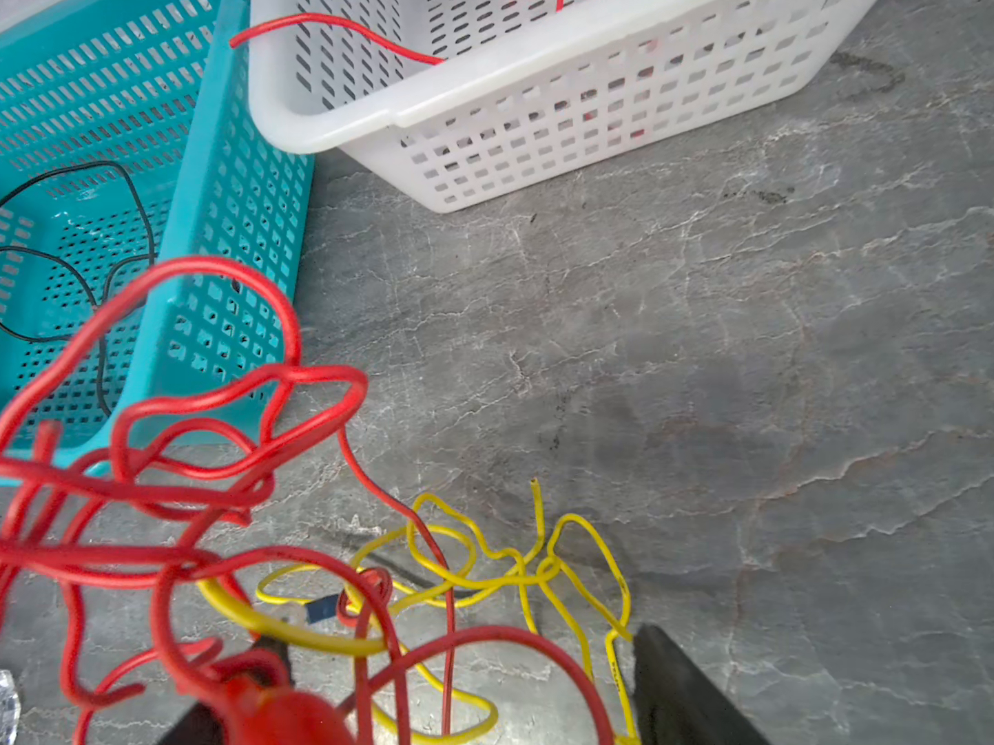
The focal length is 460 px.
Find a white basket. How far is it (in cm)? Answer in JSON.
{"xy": [552, 89], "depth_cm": 17.3}
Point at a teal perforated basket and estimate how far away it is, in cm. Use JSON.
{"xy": [116, 78], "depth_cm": 29.8}
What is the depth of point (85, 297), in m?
0.361
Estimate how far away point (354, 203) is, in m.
0.294
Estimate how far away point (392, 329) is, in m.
0.259
